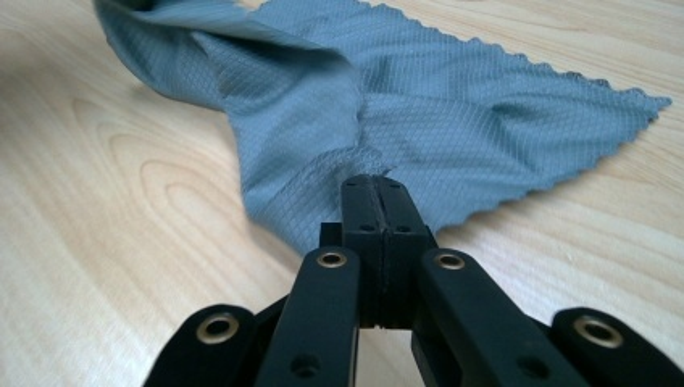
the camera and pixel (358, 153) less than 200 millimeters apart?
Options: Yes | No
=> Yes
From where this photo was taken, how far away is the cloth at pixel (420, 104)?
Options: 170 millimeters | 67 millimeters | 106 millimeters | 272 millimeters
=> 170 millimeters
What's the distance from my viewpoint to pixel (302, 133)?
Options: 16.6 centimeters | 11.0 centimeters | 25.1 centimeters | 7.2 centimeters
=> 16.6 centimeters
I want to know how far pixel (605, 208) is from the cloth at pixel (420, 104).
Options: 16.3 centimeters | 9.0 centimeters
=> 9.0 centimeters
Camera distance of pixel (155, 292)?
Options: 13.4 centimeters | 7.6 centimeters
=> 13.4 centimeters
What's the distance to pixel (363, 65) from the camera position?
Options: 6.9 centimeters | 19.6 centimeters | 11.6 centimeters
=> 19.6 centimeters
